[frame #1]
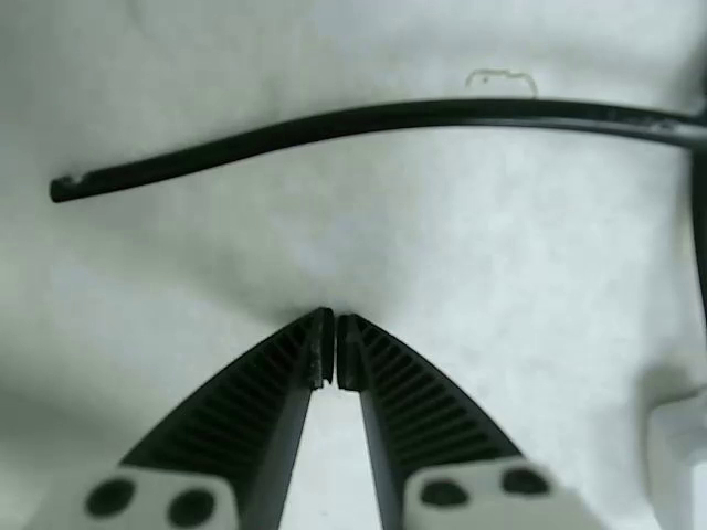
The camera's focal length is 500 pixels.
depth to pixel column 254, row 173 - 105 mm
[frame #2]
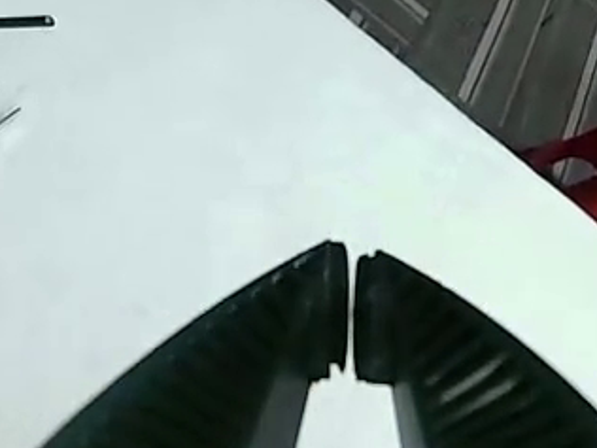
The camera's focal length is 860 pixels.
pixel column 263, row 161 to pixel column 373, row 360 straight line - 287 mm
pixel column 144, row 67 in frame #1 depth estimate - 97 mm
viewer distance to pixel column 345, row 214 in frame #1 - 109 mm
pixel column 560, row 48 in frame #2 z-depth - 1806 mm
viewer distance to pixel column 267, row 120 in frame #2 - 408 mm
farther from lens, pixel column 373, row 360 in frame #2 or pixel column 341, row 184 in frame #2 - pixel column 341, row 184 in frame #2
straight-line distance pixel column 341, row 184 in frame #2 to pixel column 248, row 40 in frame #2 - 84 mm
